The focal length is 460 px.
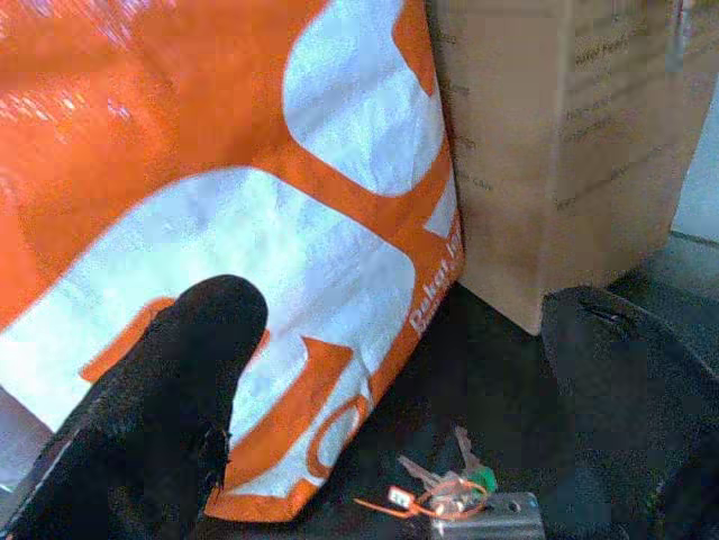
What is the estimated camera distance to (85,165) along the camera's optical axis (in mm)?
155

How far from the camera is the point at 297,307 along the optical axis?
0.226m

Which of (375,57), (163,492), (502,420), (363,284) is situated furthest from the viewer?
(502,420)

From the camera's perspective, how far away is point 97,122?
0.503 feet

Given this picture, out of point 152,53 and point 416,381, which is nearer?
point 152,53

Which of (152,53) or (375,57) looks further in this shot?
(375,57)

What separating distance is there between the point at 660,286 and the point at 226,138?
0.372 meters

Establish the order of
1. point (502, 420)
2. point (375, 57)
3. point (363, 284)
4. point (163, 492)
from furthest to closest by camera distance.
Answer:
point (502, 420) → point (363, 284) → point (375, 57) → point (163, 492)

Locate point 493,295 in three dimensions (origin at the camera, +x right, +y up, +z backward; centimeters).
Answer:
(11.2, -2.2, -38.8)

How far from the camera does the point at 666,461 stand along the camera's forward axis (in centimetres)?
6.3

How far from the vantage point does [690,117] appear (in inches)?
12.20

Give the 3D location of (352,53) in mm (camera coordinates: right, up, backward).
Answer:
(-4, 95, -202)

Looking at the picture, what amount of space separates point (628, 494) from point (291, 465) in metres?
0.225

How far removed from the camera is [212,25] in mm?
163

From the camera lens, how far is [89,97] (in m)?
0.151

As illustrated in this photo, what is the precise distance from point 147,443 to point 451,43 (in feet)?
0.952

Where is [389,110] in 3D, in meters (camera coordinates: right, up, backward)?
(0.014, 0.080, -0.230)

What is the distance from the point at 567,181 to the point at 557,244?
0.164 feet

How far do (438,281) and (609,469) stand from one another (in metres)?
0.254

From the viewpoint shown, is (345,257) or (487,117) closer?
(345,257)

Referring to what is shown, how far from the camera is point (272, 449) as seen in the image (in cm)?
24.9

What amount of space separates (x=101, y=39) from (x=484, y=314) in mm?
321

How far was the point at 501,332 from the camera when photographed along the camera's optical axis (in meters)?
0.368
